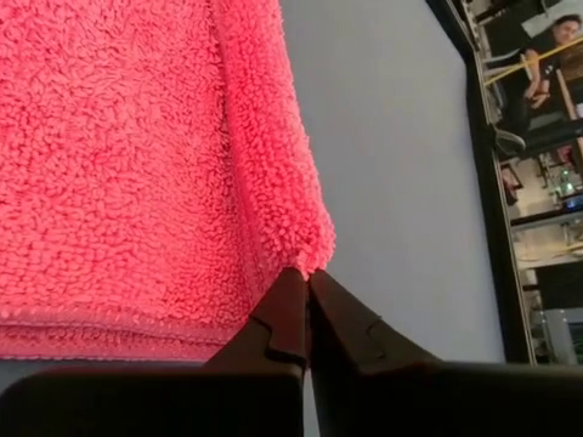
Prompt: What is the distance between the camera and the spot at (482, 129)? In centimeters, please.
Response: Roughly 46.0 centimeters from the viewpoint.

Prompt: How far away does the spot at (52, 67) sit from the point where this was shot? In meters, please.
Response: Somewhere near 0.097 meters.

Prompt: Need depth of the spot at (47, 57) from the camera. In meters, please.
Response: The spot at (47, 57) sits about 0.096 meters away.

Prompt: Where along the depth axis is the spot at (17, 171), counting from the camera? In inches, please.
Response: That's 3.4 inches.

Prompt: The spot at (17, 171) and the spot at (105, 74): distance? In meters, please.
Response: 0.039 meters

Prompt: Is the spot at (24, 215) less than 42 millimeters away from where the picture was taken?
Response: No.

